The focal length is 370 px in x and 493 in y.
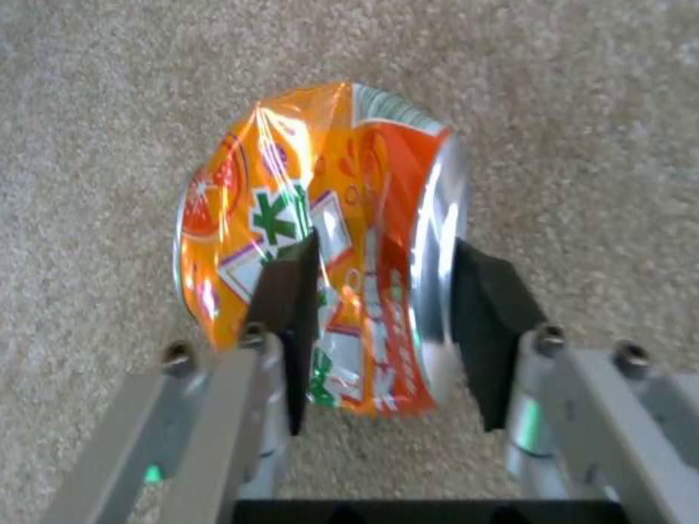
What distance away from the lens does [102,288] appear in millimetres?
200

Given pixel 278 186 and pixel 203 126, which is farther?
pixel 203 126

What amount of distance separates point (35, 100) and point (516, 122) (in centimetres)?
27.7

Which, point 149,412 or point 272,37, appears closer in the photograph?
point 149,412

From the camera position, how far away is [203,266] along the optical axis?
115 millimetres

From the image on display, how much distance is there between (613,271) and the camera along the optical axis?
0.13 meters

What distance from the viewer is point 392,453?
0.494 feet

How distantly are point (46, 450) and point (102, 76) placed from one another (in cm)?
16.1

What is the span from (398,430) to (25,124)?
0.26 meters

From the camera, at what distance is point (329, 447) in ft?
0.52

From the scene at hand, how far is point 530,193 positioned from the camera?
0.14 m

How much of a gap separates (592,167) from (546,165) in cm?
1.6

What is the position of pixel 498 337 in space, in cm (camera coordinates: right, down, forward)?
(3.3, 1.3, 8.1)

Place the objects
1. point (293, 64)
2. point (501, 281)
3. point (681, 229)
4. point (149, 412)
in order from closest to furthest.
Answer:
point (149, 412) < point (501, 281) < point (681, 229) < point (293, 64)

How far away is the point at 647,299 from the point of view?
129mm

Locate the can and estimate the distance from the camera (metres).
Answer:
(305, 201), 0.109 metres

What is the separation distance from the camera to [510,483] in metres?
0.14

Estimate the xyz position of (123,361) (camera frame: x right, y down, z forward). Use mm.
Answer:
(-119, 39, 192)
